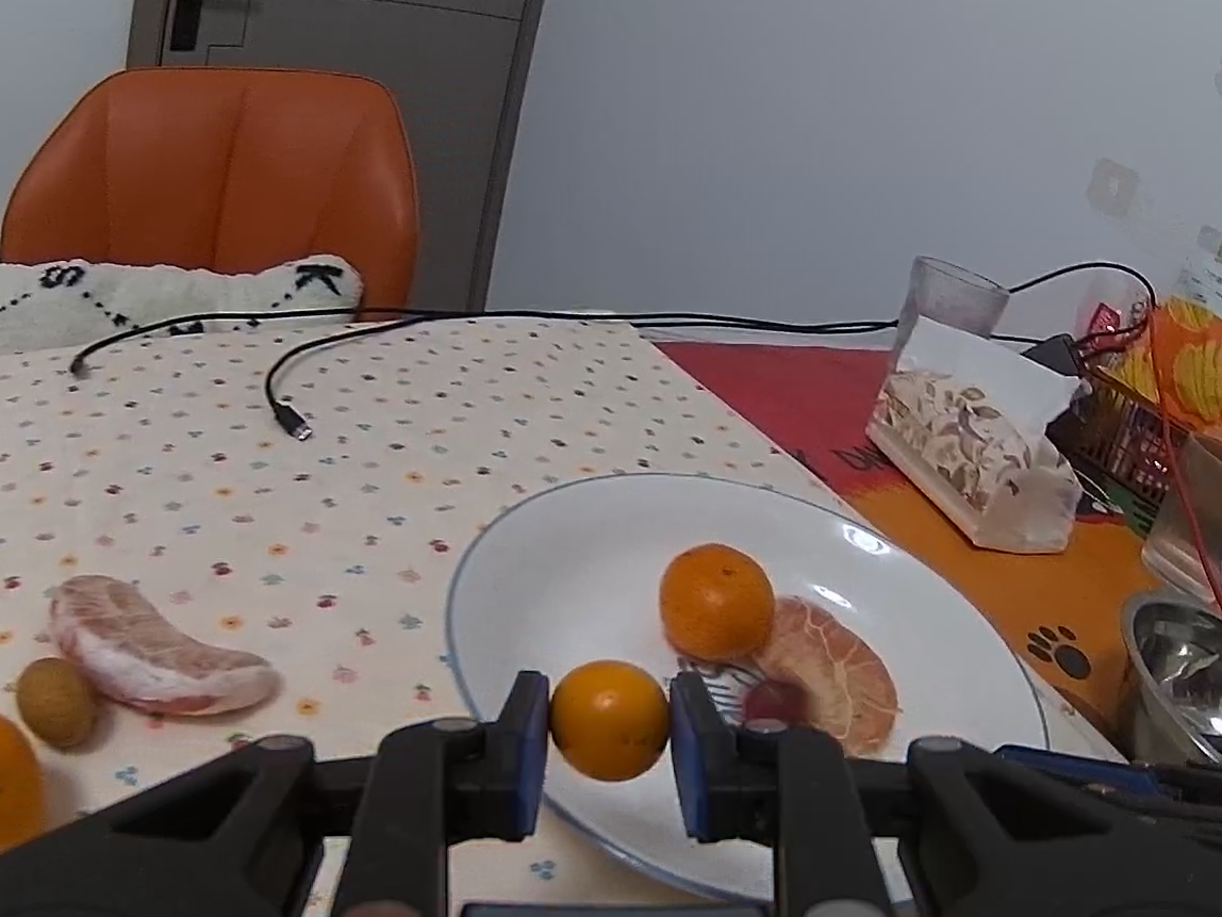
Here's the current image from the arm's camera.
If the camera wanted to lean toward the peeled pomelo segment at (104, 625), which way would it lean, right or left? left
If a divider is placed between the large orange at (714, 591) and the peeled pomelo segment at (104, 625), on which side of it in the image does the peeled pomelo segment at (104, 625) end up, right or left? left
